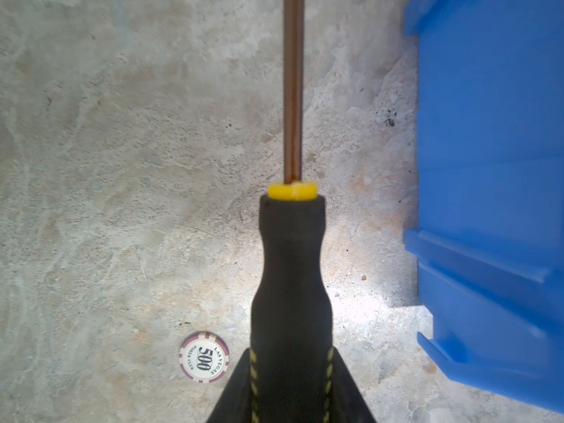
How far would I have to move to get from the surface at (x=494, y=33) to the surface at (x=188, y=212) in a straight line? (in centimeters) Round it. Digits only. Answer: 19
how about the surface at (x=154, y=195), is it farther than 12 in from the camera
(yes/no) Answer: no
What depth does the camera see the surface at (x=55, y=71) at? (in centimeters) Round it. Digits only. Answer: 17
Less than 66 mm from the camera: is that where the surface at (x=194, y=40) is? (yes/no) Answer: no
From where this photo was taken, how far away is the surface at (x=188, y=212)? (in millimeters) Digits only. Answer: 176
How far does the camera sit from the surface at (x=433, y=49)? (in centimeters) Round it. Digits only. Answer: 14
